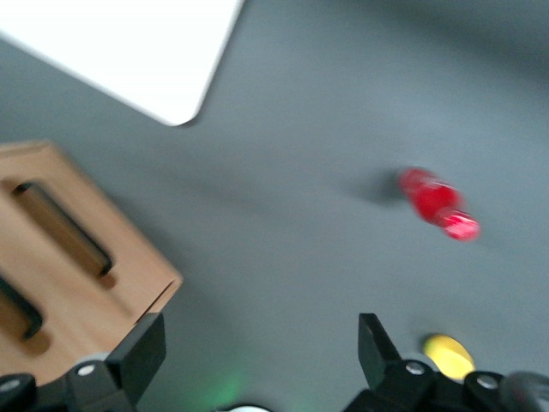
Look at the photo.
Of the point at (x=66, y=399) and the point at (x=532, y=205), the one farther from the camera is the point at (x=532, y=205).
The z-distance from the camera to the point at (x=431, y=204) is 37.7 cm.
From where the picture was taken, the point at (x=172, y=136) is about 53.6 cm away.
